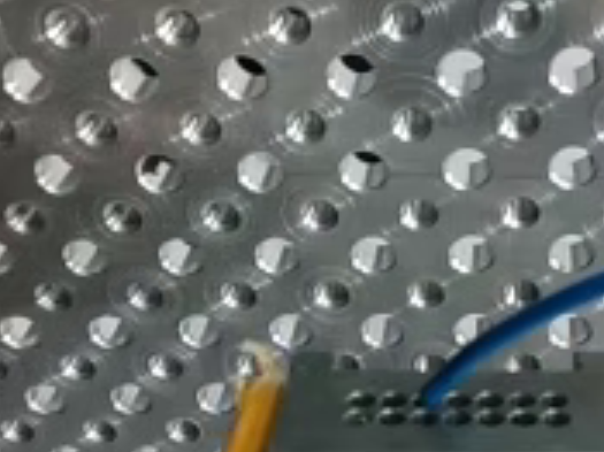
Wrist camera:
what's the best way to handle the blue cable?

hold it gently near its end and avoid bending it sharply or yanking on it.

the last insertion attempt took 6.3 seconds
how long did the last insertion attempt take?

6.3 seconds

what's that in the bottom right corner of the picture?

it's a grey block with two rows of small oval holes along it.

Straight-line distance, the spot at (12,174) to the perforated table at (53,170)? Tell me briefly.

It's about 0.008 m.

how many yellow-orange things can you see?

there's just one, poking up from the bottom edge.

